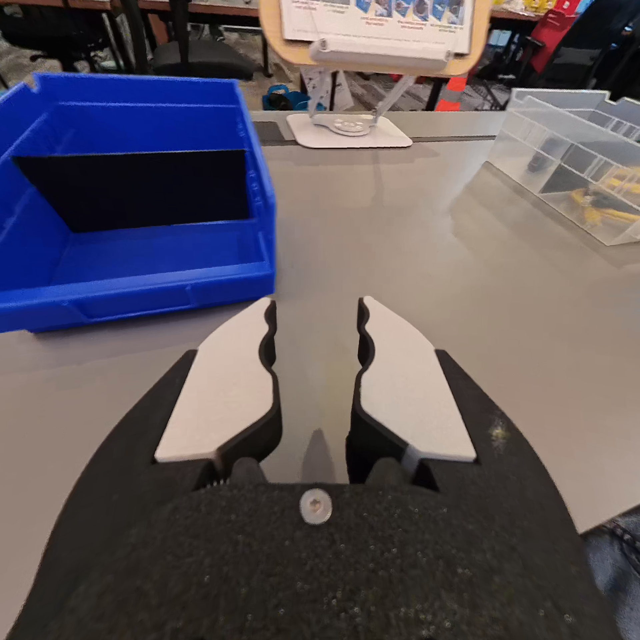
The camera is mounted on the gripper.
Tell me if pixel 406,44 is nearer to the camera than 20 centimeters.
no
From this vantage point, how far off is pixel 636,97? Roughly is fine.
238 centimeters
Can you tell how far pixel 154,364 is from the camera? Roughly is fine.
21 centimeters
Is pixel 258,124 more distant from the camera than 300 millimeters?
yes
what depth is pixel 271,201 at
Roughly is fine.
18 centimeters
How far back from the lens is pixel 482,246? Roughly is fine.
34 centimeters
